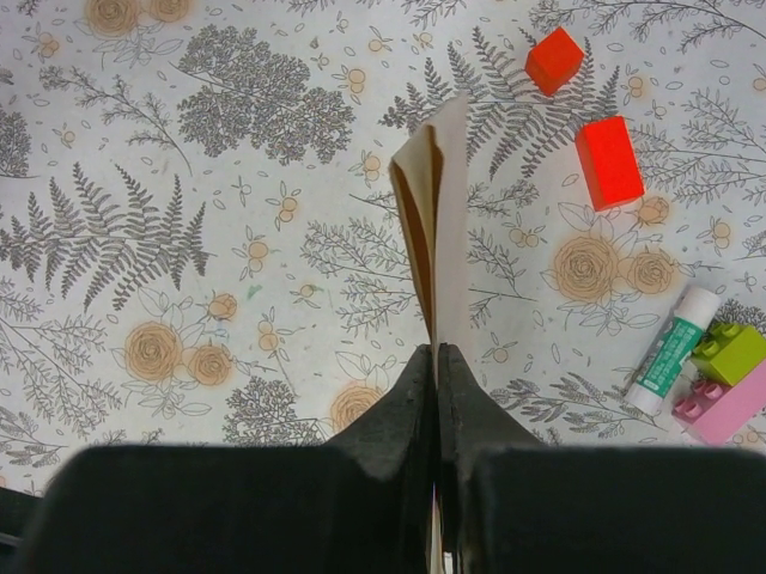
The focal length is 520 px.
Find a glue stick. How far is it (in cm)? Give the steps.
Position in the image: (701, 301)
Endpoints: (638, 408), (707, 291)
Span in pixels = sqrt((707 - 638)^2 + (408 - 291)^2) = 136 px
Real span: about 8.1 cm
Depth = focal length * real span / span in pixels = 520 * 8.1 / 136 = 31.0 cm
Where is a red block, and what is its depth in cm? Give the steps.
Position in the image: (602, 142)
Endpoints: (597, 122), (620, 204)
Span in pixels = sqrt((620 - 597)^2 + (204 - 122)^2) = 85 px
Real span: about 5.1 cm
Depth = focal length * real span / span in pixels = 520 * 5.1 / 85 = 31.2 cm
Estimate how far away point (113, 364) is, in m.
0.345
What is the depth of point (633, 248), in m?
0.328
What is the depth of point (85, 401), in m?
0.345
